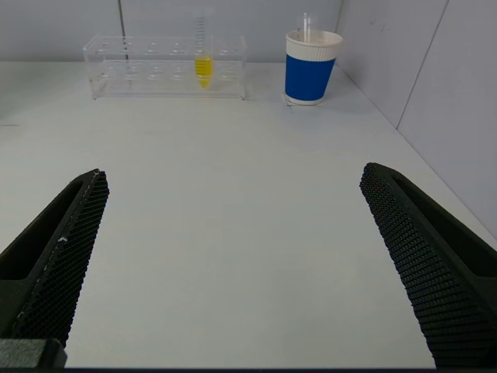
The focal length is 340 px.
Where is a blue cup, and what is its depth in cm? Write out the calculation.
Position in the image: (312, 53)
Opposite edges: (312, 104), (314, 30)
Apparent span = sqrt((314 - 312)^2 + (104 - 30)^2) = 74 px
Physical span: about 10.7 cm
Distance from the camera = focal length * physical span / apparent span = 340 * 10.7 / 74 = 49.2 cm
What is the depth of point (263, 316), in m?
0.234
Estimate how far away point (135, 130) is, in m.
0.440
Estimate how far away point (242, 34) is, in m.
0.639
